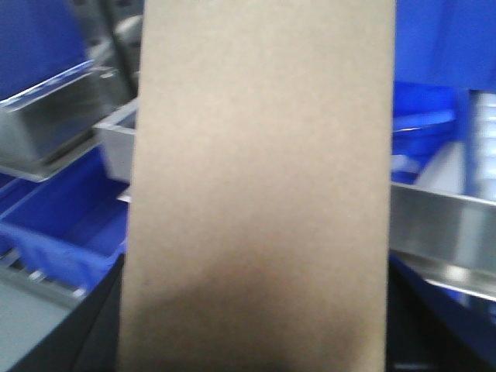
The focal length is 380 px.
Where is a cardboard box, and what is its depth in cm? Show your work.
Position in the image: (260, 178)
Endpoints: (133, 182), (389, 189)
Apparent size = √((389 - 133)² + (189 - 182)²) = 256 px
Physical size ≈ 5.5 cm
Distance = focal length · physical size / apparent size = 380 · 5.5 / 256 = 8.2 cm
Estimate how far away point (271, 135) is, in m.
0.079
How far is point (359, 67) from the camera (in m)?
0.081
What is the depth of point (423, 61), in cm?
45.3
